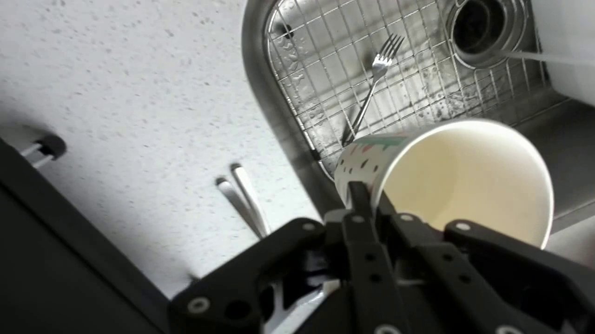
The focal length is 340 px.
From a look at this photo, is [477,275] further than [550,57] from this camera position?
No

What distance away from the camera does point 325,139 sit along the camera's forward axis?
22.38 inches

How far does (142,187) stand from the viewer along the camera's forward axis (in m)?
0.322

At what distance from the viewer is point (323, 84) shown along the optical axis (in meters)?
0.531

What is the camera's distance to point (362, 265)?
0.093 m

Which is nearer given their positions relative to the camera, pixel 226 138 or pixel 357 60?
pixel 226 138

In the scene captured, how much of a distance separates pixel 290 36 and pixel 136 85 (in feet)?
0.875

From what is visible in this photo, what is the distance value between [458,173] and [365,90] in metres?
0.358

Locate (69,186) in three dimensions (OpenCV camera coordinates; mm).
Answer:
(-212, 17, 313)

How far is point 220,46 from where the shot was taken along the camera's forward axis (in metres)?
0.282

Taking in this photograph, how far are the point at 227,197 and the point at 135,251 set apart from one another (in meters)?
0.113

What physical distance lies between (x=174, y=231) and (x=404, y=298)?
11.83 inches

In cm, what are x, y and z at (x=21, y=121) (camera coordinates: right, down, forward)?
(-23.3, -3.9, 28.6)

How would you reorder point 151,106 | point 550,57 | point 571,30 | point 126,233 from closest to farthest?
point 151,106 < point 126,233 < point 571,30 < point 550,57

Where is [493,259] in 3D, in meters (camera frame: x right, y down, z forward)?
(0.061, 0.029, 0.108)

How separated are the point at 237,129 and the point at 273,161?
0.152 feet

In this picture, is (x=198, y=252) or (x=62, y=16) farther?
(x=198, y=252)

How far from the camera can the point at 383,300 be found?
0.256ft

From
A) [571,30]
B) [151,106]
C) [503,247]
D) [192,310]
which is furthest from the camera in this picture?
[571,30]

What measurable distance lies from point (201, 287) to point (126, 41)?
9.89 inches

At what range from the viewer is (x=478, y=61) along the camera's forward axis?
56.0cm

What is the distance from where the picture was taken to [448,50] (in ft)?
1.780

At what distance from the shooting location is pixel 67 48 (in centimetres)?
26.9
